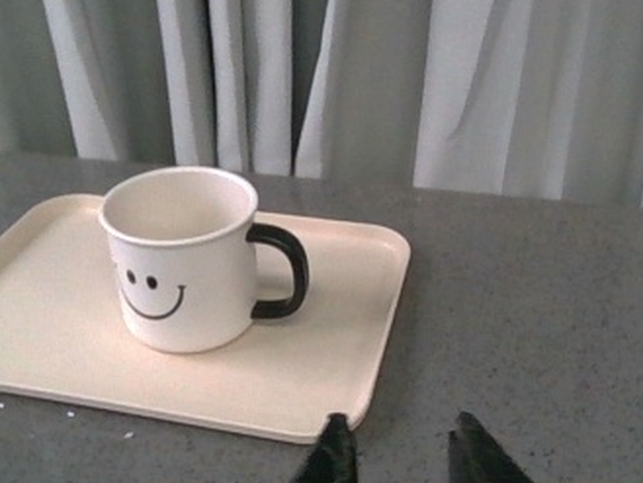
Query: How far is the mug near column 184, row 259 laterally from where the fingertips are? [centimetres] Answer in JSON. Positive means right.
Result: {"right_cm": -9.6}
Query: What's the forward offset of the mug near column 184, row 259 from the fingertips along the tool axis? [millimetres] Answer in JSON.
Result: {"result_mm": 304}
